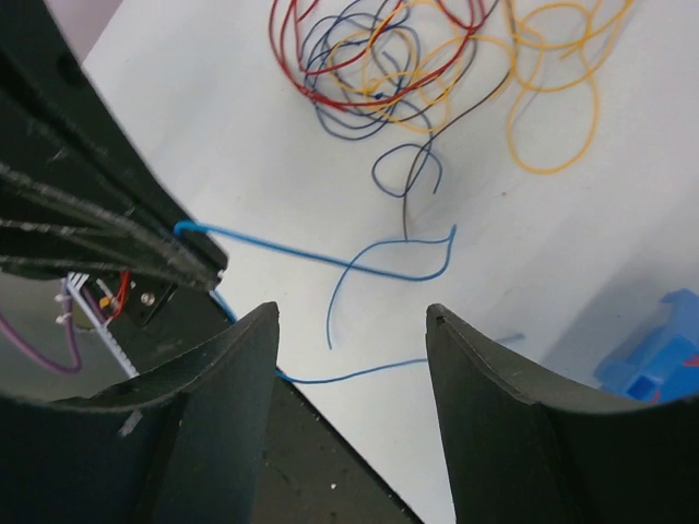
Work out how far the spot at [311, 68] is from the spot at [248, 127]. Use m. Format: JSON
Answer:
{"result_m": 0.092}
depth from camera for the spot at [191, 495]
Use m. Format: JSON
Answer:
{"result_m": 0.073}
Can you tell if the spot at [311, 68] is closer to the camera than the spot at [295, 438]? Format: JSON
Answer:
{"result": false}
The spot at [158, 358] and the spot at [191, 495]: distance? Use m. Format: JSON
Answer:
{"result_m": 0.424}
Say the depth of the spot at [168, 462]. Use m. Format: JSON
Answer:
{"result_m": 0.064}
